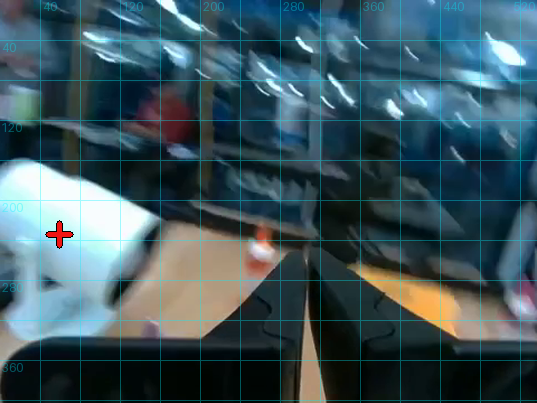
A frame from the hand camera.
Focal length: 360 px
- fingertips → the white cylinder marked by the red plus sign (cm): 30.7
